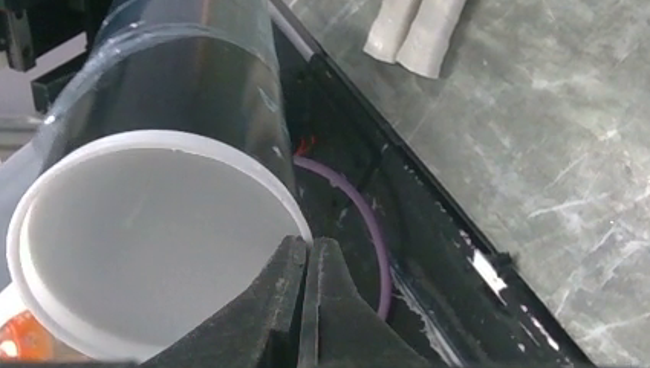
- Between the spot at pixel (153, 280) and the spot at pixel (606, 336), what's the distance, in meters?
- 0.280 meters
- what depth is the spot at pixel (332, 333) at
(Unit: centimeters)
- 8.9 centimeters
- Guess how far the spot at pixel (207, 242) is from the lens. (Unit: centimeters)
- 14.6 centimeters
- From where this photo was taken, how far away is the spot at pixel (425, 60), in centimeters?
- 42.0 centimeters
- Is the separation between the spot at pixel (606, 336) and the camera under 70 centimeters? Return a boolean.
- true
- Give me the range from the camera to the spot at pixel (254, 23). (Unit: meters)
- 0.211 meters
